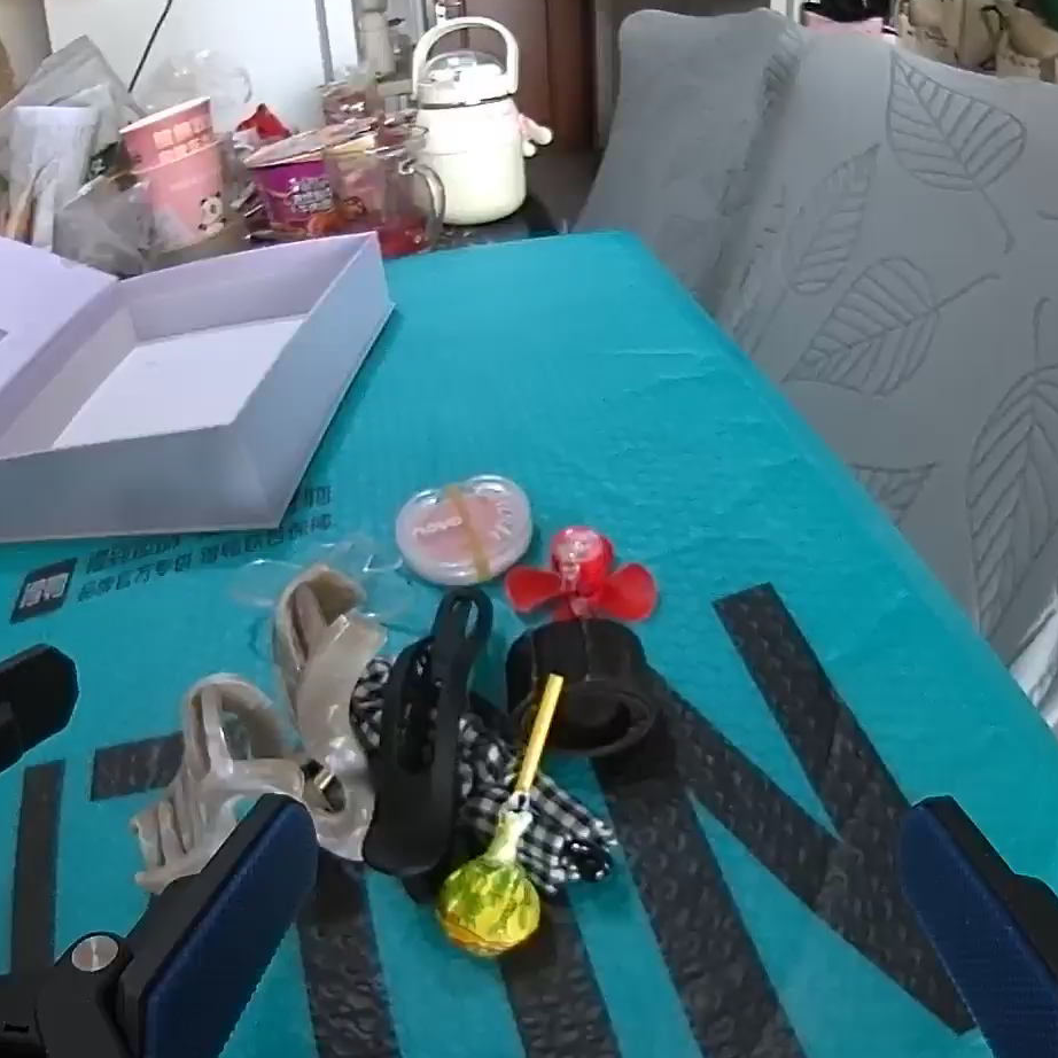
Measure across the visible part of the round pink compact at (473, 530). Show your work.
Physical size ≈ 5.3 cm
Opposite edges: (400, 550), (530, 515)
Apparent size = √((530 - 400)² + (550 - 515)²) = 135 px
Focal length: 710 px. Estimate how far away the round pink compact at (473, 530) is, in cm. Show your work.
Depth = focal length · physical size / apparent size = 710 · 5.3 / 135 = 27.9 cm
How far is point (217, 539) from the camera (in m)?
0.291
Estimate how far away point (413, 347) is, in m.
0.399
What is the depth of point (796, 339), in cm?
48.6
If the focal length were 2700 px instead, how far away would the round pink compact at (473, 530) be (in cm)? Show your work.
Depth = focal length · physical size / apparent size = 2700 · 5.3 / 135 = 106.0 cm
